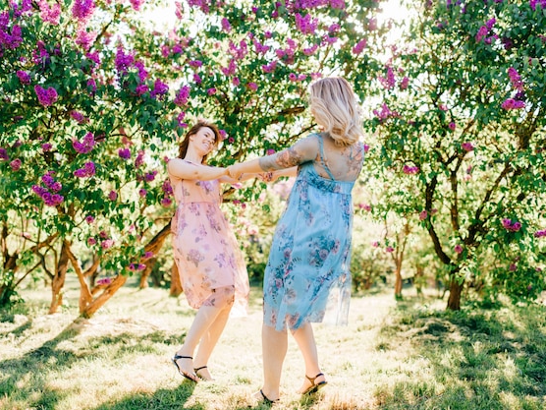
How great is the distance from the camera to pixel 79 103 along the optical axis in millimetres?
4677

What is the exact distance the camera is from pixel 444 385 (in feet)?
12.0

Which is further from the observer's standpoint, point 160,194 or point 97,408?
point 160,194

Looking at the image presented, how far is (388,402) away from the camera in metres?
3.38

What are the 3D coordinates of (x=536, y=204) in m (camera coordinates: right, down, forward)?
(3.13, -0.01, 6.04)

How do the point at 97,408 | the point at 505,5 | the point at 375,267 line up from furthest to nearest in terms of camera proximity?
the point at 375,267
the point at 505,5
the point at 97,408

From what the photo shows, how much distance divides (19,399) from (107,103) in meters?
2.95

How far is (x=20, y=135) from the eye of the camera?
4776mm

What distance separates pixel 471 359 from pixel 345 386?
133 centimetres

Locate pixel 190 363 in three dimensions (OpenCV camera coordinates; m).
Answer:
(-0.61, 1.17, 3.75)

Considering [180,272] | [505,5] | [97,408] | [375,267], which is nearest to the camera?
[97,408]

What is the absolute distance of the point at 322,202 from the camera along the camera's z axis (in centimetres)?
327

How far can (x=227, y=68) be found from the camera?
557 centimetres

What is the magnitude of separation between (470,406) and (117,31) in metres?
5.89

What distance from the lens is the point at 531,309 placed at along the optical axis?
8172 millimetres

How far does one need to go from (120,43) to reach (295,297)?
14.7 ft

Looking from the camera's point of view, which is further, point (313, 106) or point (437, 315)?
point (437, 315)

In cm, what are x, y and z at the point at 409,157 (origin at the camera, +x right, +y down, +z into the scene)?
(179, -62, 667)

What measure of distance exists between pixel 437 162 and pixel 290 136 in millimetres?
1969

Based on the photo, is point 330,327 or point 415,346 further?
point 330,327

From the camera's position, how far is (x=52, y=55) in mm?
4489

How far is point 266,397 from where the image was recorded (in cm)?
332

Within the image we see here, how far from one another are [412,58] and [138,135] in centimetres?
340
